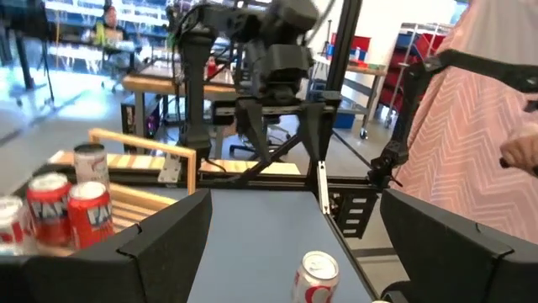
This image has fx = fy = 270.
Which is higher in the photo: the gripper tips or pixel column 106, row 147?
pixel column 106, row 147
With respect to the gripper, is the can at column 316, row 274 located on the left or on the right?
right
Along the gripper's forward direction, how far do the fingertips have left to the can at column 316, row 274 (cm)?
18.9 cm
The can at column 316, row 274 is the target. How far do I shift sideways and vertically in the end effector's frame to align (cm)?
4.9 cm right and 22.1 cm down
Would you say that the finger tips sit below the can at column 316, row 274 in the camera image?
no
